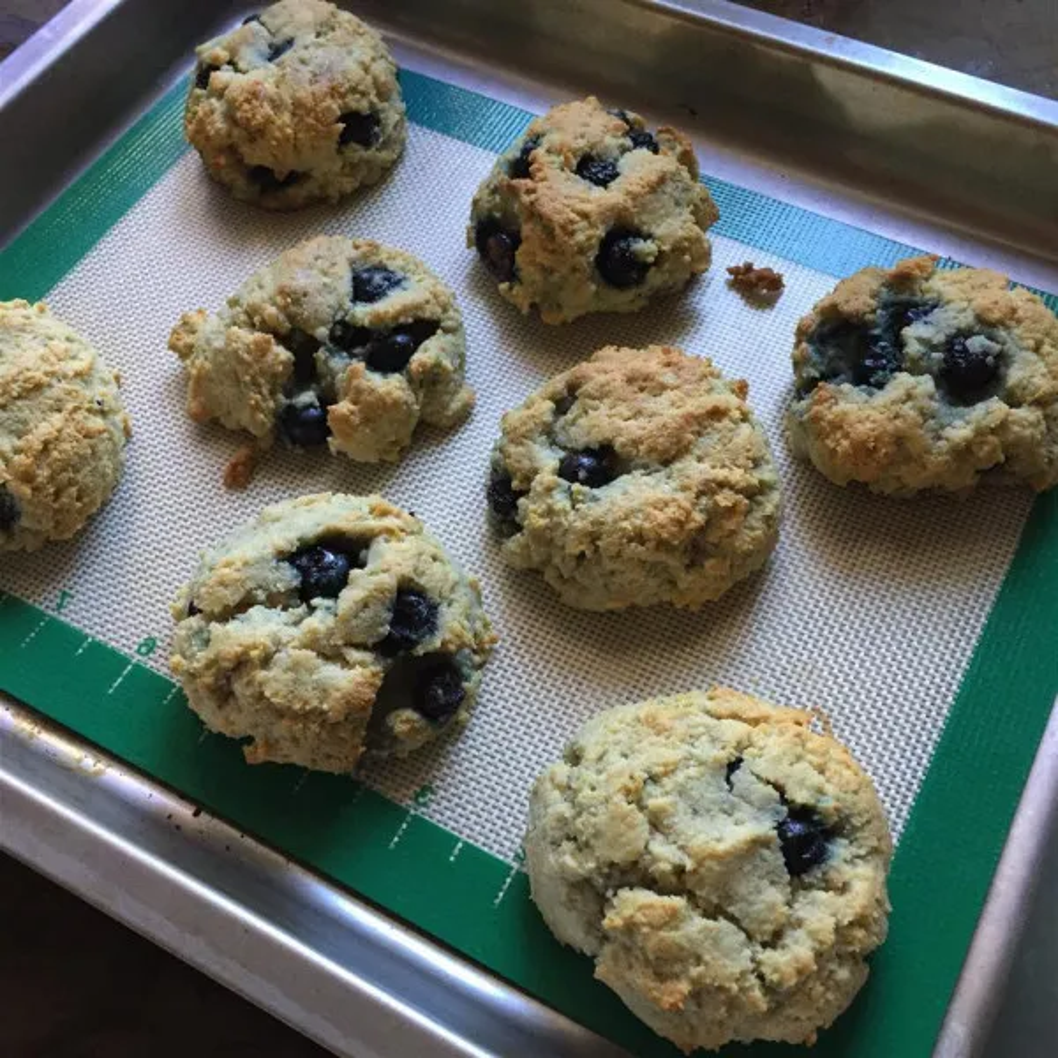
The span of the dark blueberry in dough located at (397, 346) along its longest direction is 2 cm.
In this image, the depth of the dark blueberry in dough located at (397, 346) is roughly 40 cm.
